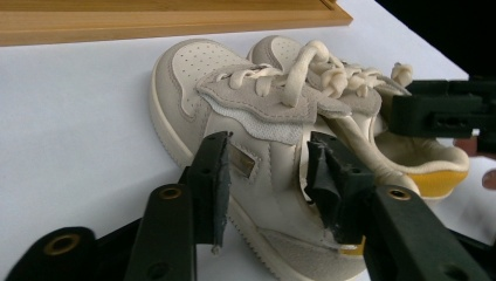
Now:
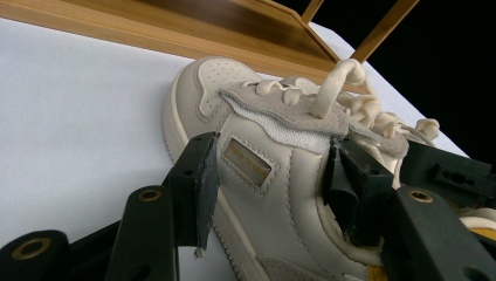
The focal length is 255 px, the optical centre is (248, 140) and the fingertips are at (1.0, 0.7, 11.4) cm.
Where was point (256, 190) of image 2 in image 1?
[246, 180]
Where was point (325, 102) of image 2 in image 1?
[293, 94]
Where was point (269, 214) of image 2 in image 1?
[259, 199]
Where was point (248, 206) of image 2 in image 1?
[243, 194]
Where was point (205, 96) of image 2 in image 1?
[184, 94]
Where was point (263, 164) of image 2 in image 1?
[247, 158]
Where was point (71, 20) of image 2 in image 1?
[31, 32]
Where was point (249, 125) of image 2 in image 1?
[229, 123]
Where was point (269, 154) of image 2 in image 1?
[251, 149]
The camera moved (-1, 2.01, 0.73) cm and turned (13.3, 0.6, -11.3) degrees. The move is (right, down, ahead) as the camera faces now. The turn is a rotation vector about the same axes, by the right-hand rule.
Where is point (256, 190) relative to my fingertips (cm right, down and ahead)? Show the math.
Same point in image 1: (246, 180)
Lens distortion: small
With the camera's turn undone = (246, 180) rotated by (-13.3, -0.6, 11.3) degrees = (229, 242)
Disparity in y = 242 - 190 = 52 px
Pixels from centre = 242 - 140 = 102 px
Depth = (focal length * move down - pixels from centre * move ahead) / disparity = (255 * 2.01 - 102 * 0.73) / 52 = (512.55 - 74.46) / 52 = 438.09 / 52 = 8.4 cm
Right of the camera = (x - centre x) * depth / focal length = (256 - 248) * 8.4 / 255 = 0.3 cm
Down from the camera = (y - centre y) * depth / focal length = (190 - 140) * 8.4 / 255 = 1.6 cm
From the fingertips = (right, down, depth) - fingertips = (0.3, 1.6, 8.4) - (1.0, 0.7, 11.4) = (-0.7, 0.9, -3.0) cm
Is that point where the fingertips would close? maybe
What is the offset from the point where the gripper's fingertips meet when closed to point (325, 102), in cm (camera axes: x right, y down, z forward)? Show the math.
Same point in image 1: (293, 94)
Lens distortion: small
With the camera's turn undone = (293, 94) rotated by (-13.3, -0.6, 11.3) degrees = (292, 163)
Disparity in y = 163 - 102 = 61 px
Pixels from centre = 163 - 140 = 23 px
Depth = (focal length * move down - pixels from centre * move ahead) / disparity = (255 * 2.01 - 23 * 0.73) / 61 = (512.55 - 16.79) / 61 = 495.76 / 61 = 8.1 cm
Right of the camera = (x - centre x) * depth / focal length = (325 - 248) * 8.1 / 255 = 2.4 cm
Down from the camera = (y - centre y) * depth / focal length = (102 - 140) * 8.1 / 255 = -1.2 cm
From the fingertips = (right, down, depth) - fingertips = (2.4, -1.2, 8.1) - (1.0, 0.7, 11.4) = (1.4, -1.9, -3.3) cm
Is that point where the fingertips would close? no
